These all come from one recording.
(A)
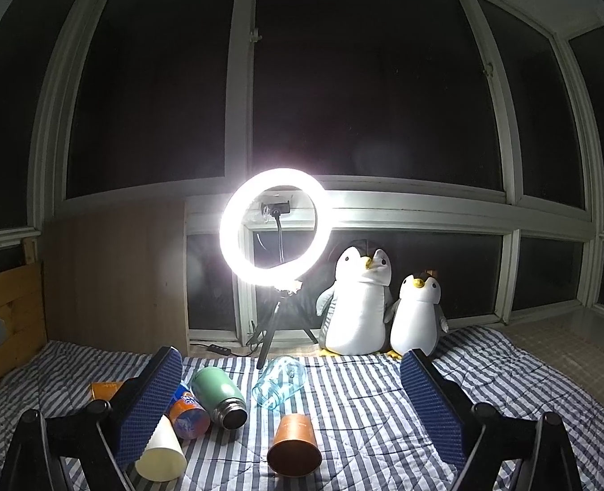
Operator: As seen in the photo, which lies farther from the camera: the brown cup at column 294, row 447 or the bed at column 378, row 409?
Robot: the bed
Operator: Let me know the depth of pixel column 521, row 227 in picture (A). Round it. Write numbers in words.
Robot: seventy-five centimetres
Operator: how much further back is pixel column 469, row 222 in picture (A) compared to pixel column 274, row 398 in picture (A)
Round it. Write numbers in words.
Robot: thirty centimetres
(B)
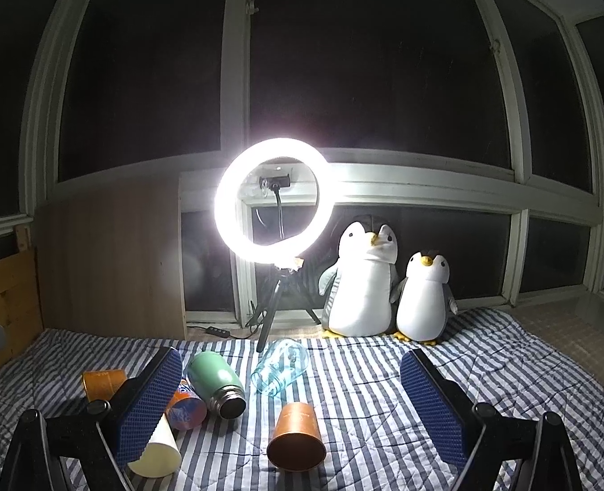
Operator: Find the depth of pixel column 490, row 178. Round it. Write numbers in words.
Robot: sixty-seven centimetres
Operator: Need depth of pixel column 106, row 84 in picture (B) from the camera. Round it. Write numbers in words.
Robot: fifty-nine centimetres
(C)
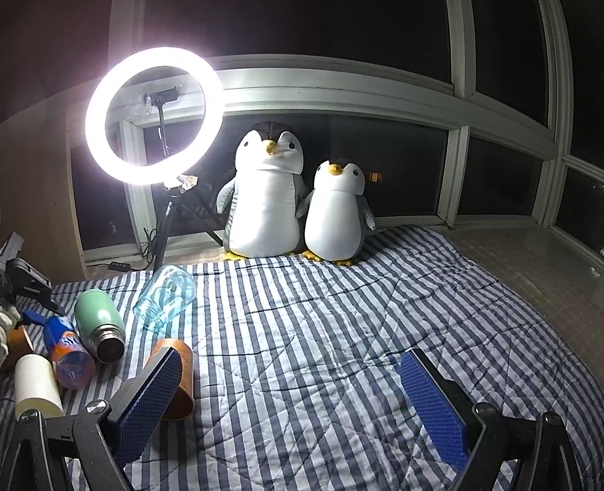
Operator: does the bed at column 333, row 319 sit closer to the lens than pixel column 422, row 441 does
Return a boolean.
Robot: false
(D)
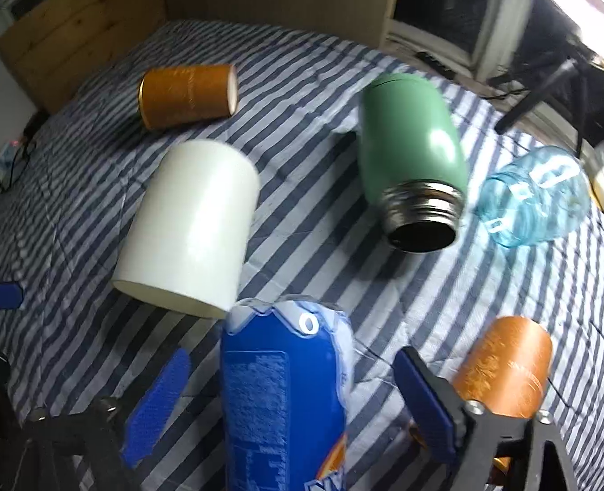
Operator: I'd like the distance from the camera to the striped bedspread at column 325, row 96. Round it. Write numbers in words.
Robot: twenty-six centimetres
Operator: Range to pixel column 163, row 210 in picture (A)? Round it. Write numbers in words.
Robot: sixty-five centimetres
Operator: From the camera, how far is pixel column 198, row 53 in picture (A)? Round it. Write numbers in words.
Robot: sixty-seven centimetres
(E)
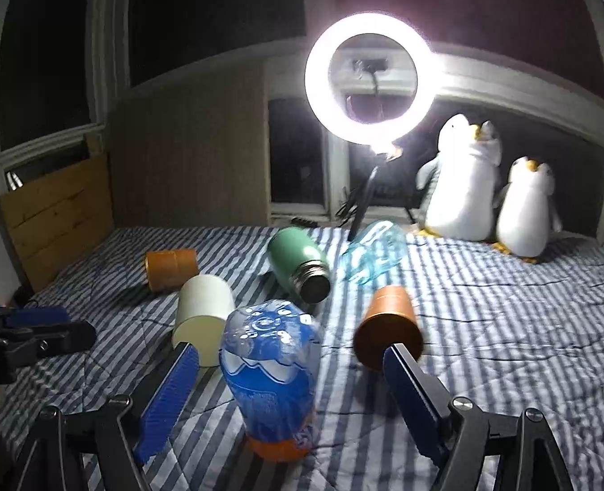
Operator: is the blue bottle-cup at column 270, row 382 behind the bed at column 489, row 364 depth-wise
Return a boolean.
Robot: false
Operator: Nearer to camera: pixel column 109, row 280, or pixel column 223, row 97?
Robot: pixel column 109, row 280
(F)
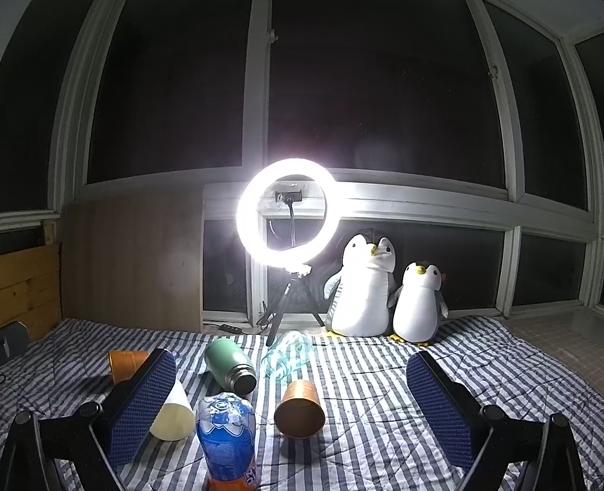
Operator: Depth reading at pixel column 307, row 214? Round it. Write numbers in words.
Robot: seventy-five centimetres
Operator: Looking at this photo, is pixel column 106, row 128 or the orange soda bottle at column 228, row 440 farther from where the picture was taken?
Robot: pixel column 106, row 128
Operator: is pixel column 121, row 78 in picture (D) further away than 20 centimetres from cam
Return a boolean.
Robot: true
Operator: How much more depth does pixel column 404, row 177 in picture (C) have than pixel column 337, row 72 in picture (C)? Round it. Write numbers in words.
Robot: twenty-four centimetres
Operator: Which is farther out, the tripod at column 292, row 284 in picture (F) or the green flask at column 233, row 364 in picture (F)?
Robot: the tripod
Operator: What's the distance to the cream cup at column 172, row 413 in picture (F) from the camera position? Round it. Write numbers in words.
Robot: thirty centimetres
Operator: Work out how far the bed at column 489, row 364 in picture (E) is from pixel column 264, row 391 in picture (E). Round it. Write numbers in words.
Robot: twenty-six centimetres
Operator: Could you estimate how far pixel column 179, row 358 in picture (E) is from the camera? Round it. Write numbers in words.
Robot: nine centimetres
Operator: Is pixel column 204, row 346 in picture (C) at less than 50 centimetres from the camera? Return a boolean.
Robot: true
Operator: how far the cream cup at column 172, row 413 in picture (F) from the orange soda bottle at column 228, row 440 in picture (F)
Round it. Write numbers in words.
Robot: fourteen centimetres
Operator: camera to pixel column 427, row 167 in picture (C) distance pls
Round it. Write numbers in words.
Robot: seventy-eight centimetres
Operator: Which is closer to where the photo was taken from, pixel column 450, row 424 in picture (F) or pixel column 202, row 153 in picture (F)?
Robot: pixel column 450, row 424 in picture (F)
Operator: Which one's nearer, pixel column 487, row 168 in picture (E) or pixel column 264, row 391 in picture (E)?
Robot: pixel column 264, row 391 in picture (E)
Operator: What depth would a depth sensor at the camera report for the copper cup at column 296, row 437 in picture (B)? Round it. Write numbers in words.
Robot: twenty-nine centimetres
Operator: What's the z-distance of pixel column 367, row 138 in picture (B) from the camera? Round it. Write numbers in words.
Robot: seventy centimetres
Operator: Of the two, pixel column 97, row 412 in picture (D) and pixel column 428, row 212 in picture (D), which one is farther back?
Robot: pixel column 428, row 212 in picture (D)
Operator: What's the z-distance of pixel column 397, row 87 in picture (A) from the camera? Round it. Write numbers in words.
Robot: seventy-four centimetres
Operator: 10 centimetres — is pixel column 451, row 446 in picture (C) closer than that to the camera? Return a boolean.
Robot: true
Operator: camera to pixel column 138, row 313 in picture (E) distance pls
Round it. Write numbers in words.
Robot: thirty-seven centimetres
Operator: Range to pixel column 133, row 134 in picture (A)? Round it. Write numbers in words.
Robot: sixty-eight centimetres
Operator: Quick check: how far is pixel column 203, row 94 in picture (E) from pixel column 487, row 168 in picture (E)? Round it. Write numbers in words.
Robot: sixty-seven centimetres
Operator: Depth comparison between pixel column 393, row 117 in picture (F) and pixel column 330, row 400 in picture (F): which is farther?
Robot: pixel column 393, row 117 in picture (F)
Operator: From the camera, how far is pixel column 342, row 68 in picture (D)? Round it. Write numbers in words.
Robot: twenty-nine centimetres
